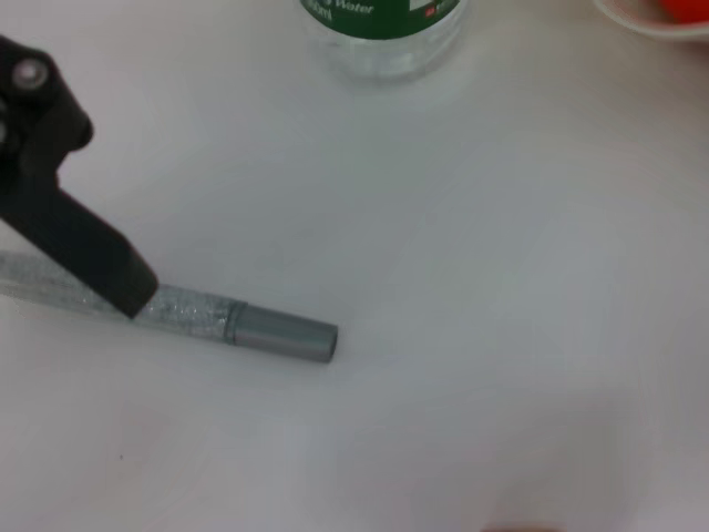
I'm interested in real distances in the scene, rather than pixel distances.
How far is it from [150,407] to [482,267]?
11.4 cm

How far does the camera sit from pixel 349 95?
23.6 centimetres

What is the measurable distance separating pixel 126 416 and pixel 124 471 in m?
0.016

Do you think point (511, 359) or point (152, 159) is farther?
point (152, 159)

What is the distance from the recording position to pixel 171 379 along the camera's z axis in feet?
0.698

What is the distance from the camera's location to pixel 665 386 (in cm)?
20.3

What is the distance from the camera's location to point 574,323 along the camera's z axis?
21.0cm

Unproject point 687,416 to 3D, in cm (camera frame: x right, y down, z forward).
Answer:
(9.6, 4.4, 20.0)

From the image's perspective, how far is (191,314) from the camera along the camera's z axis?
8.05 inches

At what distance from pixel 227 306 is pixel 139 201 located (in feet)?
0.180

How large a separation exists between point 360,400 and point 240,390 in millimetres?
38

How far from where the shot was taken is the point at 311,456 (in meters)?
0.205

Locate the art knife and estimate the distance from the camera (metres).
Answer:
(238,325), 0.202 metres

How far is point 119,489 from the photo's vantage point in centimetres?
20.5

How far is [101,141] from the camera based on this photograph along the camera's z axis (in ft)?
0.774

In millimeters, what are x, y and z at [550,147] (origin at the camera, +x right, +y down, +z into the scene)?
(63, -40, 226)
